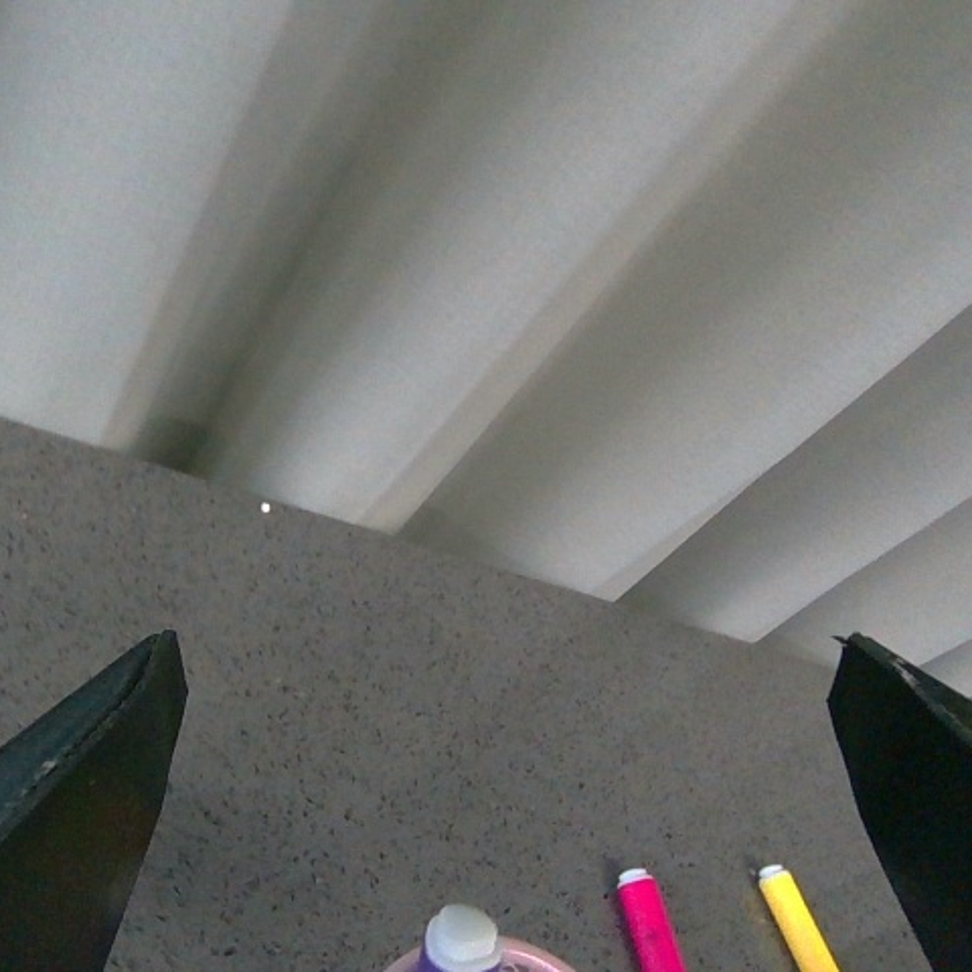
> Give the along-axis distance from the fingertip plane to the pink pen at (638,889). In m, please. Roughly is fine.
0.13 m along the approach axis.
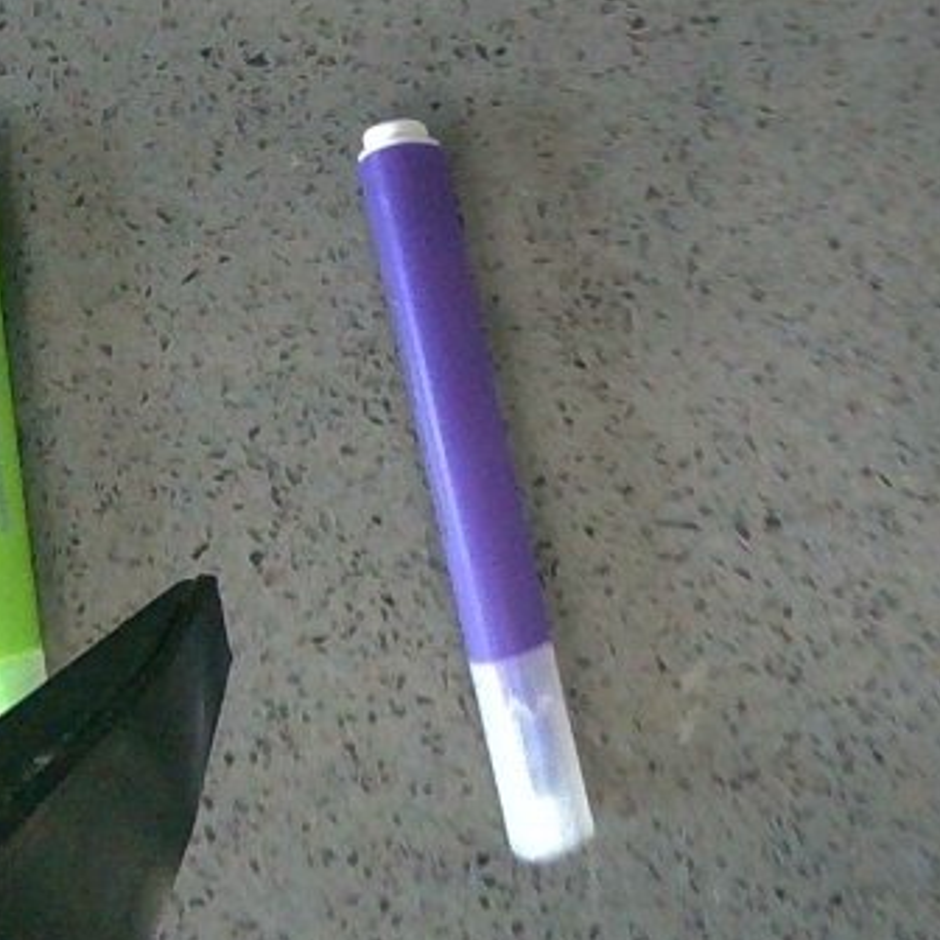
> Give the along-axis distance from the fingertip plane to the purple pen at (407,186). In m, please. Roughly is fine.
0.11 m along the approach axis.
